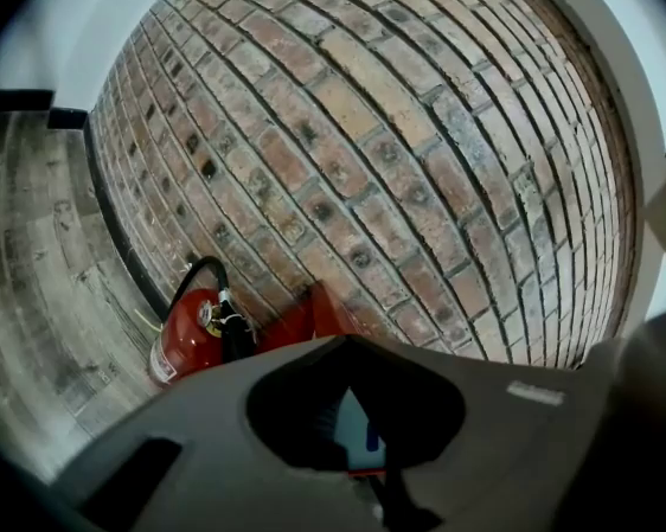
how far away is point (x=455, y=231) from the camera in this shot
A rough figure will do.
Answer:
23 cm
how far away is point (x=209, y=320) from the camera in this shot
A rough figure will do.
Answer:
20 cm
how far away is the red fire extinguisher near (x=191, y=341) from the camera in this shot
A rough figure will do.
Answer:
21 cm
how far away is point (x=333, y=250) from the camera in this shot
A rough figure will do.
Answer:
28 cm
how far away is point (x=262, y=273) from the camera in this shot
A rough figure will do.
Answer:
32 cm
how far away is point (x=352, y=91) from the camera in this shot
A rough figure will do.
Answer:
18 cm
